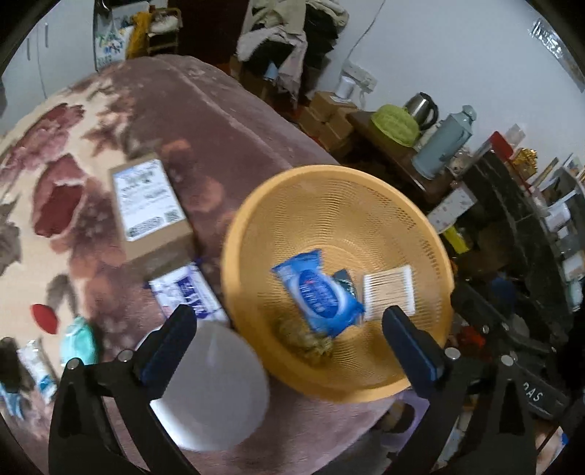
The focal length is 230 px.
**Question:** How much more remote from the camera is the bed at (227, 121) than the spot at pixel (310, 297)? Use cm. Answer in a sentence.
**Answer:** Taking the spot at pixel (310, 297) as the reference, the bed at (227, 121) is farther away by 15.6cm.

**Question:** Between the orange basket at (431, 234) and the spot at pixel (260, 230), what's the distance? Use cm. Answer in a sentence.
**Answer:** The spot at pixel (260, 230) lies at a distance from the orange basket at (431, 234) of about 22.5cm.

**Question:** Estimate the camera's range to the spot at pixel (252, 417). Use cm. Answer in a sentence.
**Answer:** In this image, the depth of the spot at pixel (252, 417) is roughly 11.1cm.

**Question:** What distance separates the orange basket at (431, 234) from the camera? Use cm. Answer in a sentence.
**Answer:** The depth of the orange basket at (431, 234) is 26.4cm.

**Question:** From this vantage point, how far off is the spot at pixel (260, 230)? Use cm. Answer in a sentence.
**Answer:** The z-distance from the camera to the spot at pixel (260, 230) is 25.2cm.

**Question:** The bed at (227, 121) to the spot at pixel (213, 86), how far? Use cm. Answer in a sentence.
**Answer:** The 3D distance between the bed at (227, 121) and the spot at pixel (213, 86) comes to 20.7cm.

